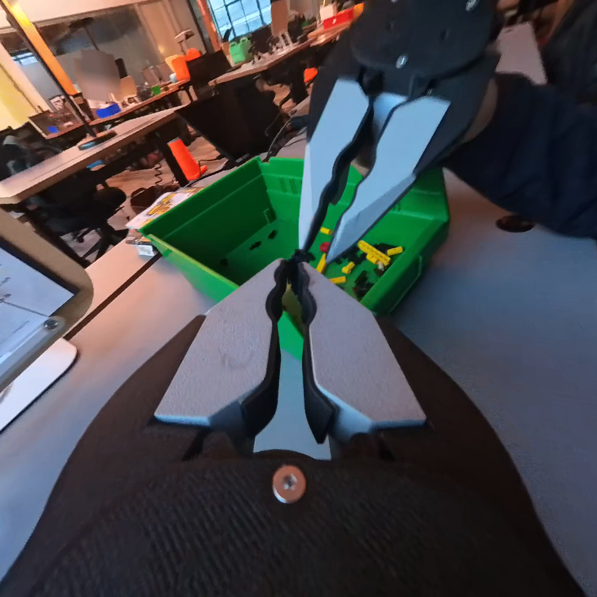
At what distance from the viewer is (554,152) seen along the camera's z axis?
0.24 meters

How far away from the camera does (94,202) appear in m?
1.90

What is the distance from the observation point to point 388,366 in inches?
3.09

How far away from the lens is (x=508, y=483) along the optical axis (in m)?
0.06

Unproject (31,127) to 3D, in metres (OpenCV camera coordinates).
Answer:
(-1.947, -1.247, 1.941)

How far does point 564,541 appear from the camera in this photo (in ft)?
0.51

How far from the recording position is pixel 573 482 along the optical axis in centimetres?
16.8

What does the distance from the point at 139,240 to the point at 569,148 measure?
567 mm

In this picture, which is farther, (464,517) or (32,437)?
(32,437)

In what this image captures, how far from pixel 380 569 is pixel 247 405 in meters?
0.04

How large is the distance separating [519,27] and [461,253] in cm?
128.9

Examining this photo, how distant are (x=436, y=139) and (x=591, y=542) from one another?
224mm

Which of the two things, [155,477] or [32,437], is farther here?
[32,437]

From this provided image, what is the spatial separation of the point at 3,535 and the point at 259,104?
1.06 m

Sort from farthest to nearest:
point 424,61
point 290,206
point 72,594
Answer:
point 290,206
point 424,61
point 72,594

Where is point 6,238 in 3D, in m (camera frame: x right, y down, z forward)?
(-0.327, -0.067, 0.301)

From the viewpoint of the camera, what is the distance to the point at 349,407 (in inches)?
2.67

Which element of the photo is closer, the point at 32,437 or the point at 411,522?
the point at 411,522

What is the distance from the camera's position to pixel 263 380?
7.4cm

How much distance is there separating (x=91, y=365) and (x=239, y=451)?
36.6 cm

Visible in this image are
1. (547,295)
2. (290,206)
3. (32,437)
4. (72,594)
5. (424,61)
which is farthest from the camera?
(290,206)

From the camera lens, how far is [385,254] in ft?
1.08

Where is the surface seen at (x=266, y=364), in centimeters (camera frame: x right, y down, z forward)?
(-0.9, 1.8, 7.8)
